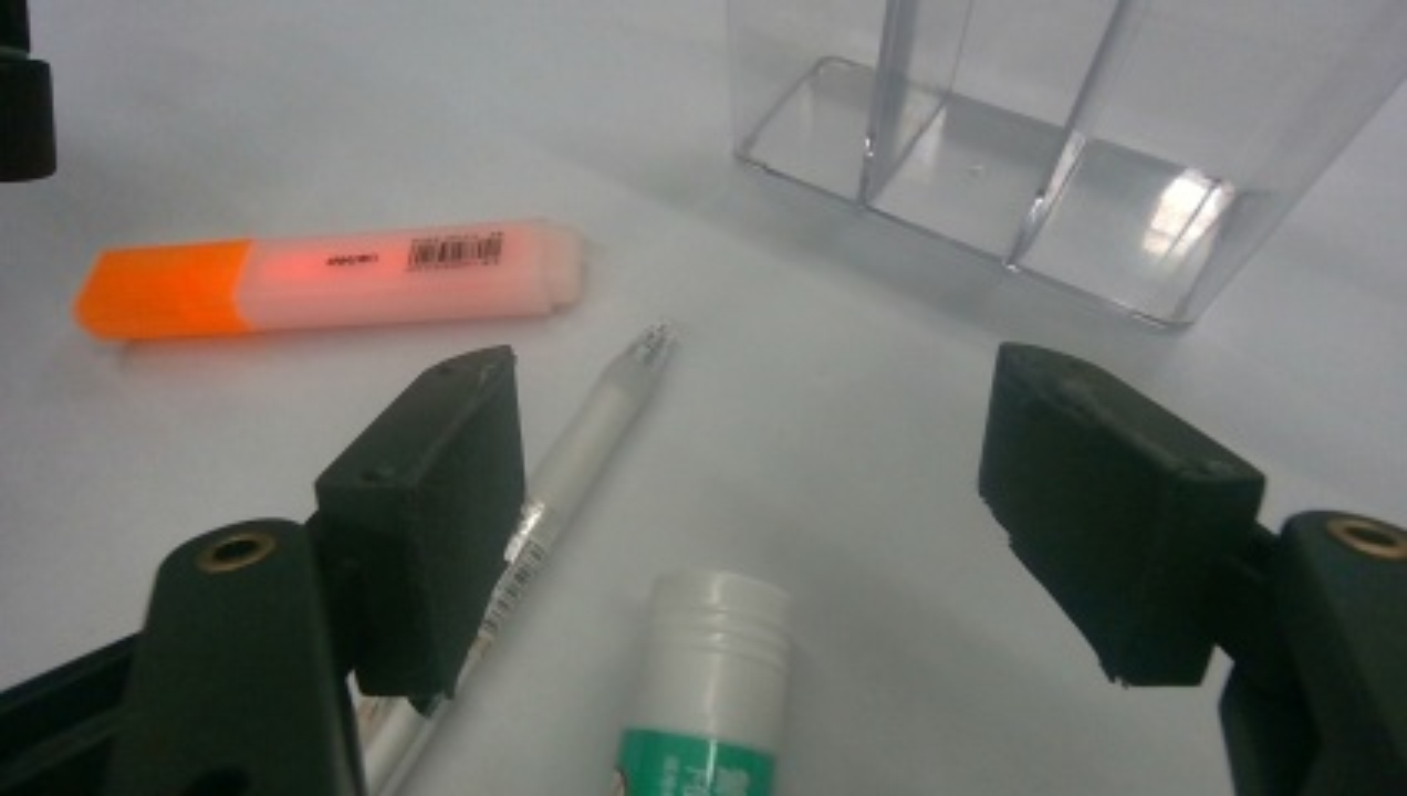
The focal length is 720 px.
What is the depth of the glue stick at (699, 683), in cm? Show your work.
Actual size ≈ 2.4 cm
Edge pixels: (638, 683), (784, 683)
Size in pixels = 784 − 638 = 146 px
Depth = focal length × actual size ÷ size in pixels = 720 × 2.4 ÷ 146 = 11.8 cm
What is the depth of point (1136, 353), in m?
0.17
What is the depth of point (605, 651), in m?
0.14
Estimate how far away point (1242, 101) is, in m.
0.12
